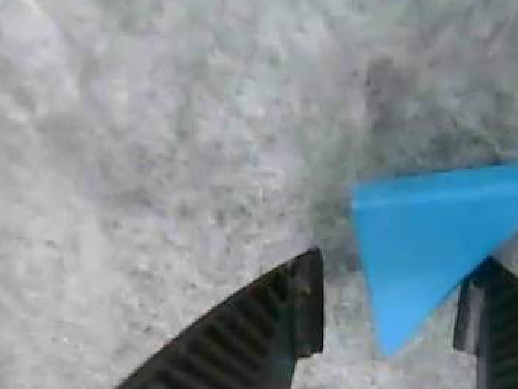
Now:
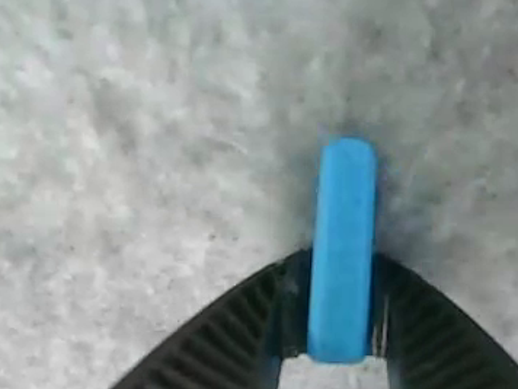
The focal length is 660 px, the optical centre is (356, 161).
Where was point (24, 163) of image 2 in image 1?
[268, 129]
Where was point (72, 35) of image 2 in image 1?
[366, 14]
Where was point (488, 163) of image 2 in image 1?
out of view
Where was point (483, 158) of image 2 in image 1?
out of view
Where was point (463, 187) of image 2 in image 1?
out of view
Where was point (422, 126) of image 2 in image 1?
out of view
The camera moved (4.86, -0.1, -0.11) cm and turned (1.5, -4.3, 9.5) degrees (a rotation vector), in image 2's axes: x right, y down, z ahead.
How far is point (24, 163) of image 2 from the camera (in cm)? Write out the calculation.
Same point in image 1: (268, 129)
Lens distortion: small
With the camera's turn undone = (268, 129) rotated by (-1.5, 4.3, -9.5) degrees = (315, 157)
Parallax in x = 315 - 24 = 291 px
Pixels from centre = 315 - 356 = -41 px
Depth = (focal length * move right - pixels from centre * move ahead) / parallax = (660 * 4.86 - (-41) * (-0.11)) / 291 = (3207.6 - 4.51) / 291 = 3203.09 / 291 = 11.0 cm
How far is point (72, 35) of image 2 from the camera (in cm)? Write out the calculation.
Same point in image 1: (366, 14)
Lens distortion: small
With the camera's turn undone = (366, 14) rotated by (-1.5, 4.3, -9.5) degrees = (392, 28)
Parallax in x = 392 - 72 = 320 px
Pixels from centre = 392 - 356 = 36 px
Depth = (focal length * move right - pixels from centre * move ahead) / parallax = (660 * 4.86 - 36 * (-0.11)) / 320 = (3207.6 - (-3.96)) / 320 = 3211.56 / 320 = 10.0 cm
